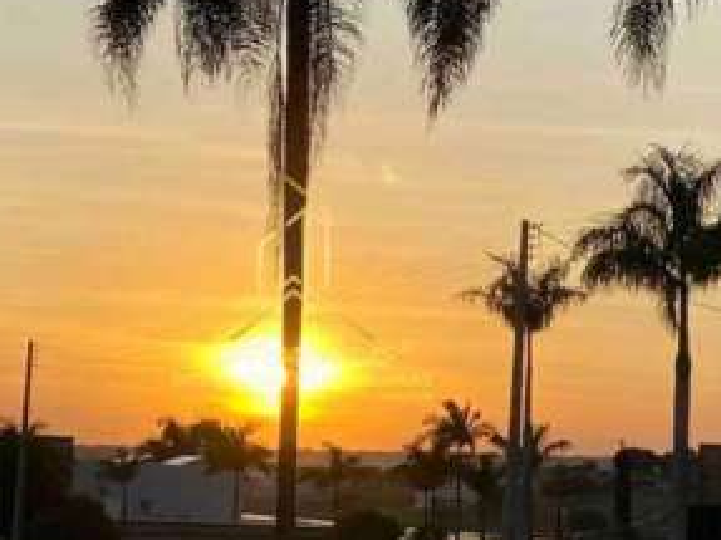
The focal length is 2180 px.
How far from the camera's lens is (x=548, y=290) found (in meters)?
55.7

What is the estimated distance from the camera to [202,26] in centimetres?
2145

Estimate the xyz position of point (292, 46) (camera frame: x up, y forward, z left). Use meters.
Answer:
(2.23, 21.77, 0.68)

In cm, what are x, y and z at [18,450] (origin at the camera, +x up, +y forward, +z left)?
(-514, 6166, 970)

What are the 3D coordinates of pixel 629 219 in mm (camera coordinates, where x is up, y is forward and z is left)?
(1191, 51952, -6373)

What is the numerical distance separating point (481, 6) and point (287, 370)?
13.3ft

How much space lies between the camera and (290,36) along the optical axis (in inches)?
858

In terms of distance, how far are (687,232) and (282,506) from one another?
29.6 meters

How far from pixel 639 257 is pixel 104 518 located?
70.9ft

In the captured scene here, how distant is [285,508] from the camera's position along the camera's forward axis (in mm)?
22610

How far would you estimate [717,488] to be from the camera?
7254 centimetres

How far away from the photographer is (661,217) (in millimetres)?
51785

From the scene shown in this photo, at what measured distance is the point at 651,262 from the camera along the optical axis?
169 feet

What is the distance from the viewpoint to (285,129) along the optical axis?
2167 cm

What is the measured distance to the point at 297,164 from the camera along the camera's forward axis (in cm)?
2153
